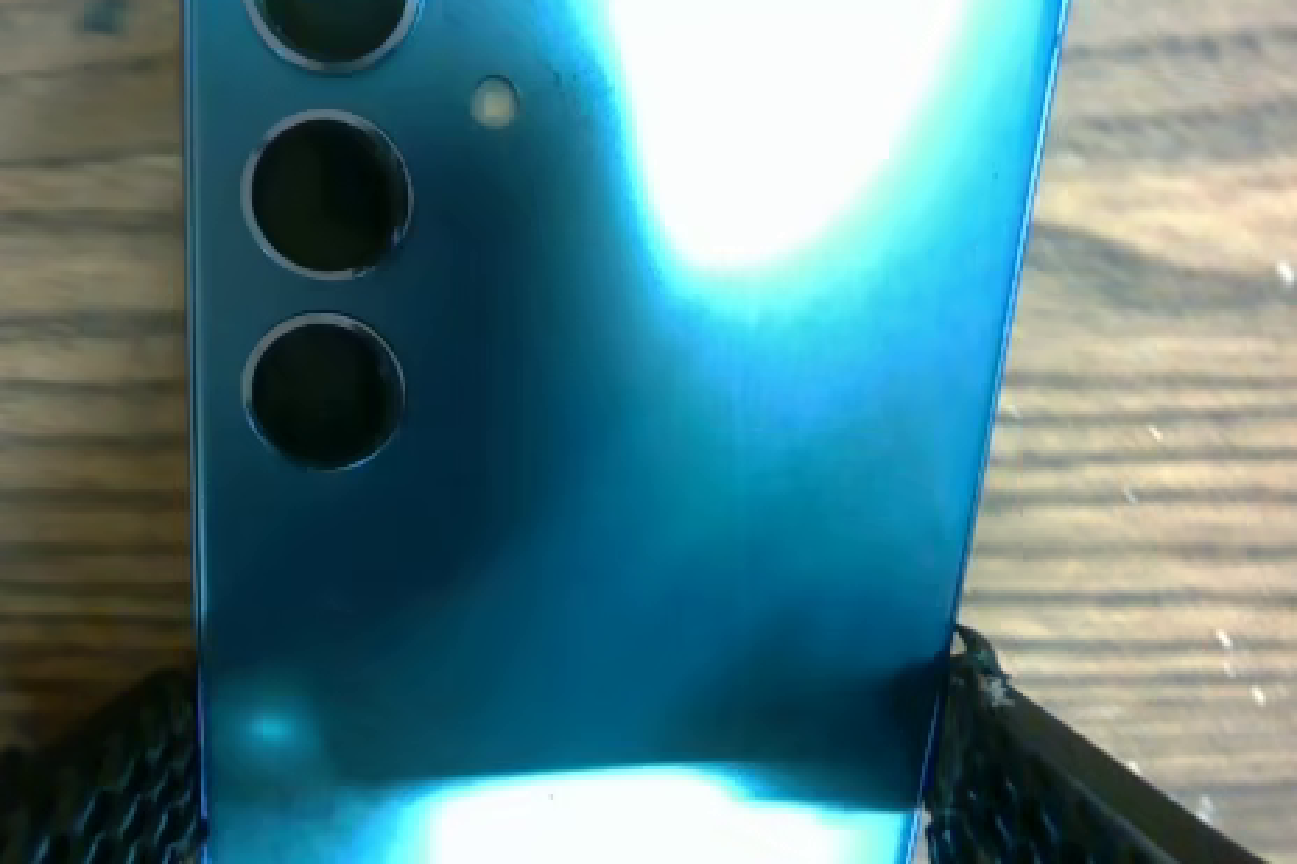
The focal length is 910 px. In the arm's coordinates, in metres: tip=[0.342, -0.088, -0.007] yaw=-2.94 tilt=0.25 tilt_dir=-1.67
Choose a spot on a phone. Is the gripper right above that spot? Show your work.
Phone: pixel (616, 132)
Spot straight below the gripper: (524, 717)
Offset right in the image ≈ 0.007 m
Offset up in the image ≈ 0.059 m
Image right, in the arm's axes = (cos(yaw), sin(yaw)) = (cos(-2.94), sin(-2.94)) = (-0.980, -0.200)
Image up, in the arm's axes = (-sin(yaw), cos(yaw)) = (0.200, -0.980)
Move = offset right × image right + offset up × image up = 0.007 × (-0.980, -0.200) + 0.059 × (0.200, -0.980) = (0.005, -0.059) m
Goal = tip + move = (0.342, -0.088) + (0.005, -0.059) = (0.347, -0.147) m
Length of the move = √(0.005² + (-0.059)²) = 0.059 m
Lined up (within 0.02 m)? 0.059 ≥ 0.02, so no
